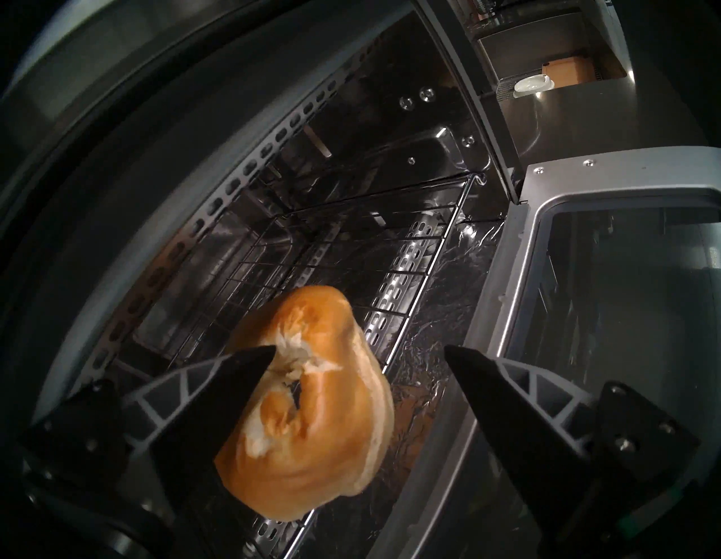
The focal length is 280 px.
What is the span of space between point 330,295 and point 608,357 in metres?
0.185

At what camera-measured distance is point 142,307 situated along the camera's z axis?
0.360ft

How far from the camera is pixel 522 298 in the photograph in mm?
164

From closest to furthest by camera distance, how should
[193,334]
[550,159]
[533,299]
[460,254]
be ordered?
[533,299], [460,254], [550,159], [193,334]

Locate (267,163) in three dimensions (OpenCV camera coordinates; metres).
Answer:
(-0.052, -0.065, 0.151)

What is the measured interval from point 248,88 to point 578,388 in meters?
0.123

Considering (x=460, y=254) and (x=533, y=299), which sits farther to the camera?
(x=460, y=254)

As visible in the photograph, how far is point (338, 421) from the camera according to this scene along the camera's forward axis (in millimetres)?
83

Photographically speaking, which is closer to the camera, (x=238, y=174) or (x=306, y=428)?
(x=306, y=428)

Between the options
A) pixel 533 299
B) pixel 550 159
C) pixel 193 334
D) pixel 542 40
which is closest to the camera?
pixel 533 299

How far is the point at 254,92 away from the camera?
7.1 cm

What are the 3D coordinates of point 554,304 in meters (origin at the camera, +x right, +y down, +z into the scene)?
(0.128, 0.017, 0.167)

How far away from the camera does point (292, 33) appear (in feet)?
0.244

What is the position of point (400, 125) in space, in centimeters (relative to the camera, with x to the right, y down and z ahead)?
(3.1, -11.3, 19.5)

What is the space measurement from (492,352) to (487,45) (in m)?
1.228

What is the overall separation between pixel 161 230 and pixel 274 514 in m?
0.096

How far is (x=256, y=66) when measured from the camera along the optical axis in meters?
0.069

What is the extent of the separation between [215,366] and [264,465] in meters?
0.036

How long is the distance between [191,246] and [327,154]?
0.179 m

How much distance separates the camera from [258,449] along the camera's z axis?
0.280ft

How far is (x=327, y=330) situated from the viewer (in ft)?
0.342

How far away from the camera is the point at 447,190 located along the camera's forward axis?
22.1cm

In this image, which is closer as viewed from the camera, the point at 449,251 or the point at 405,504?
the point at 405,504
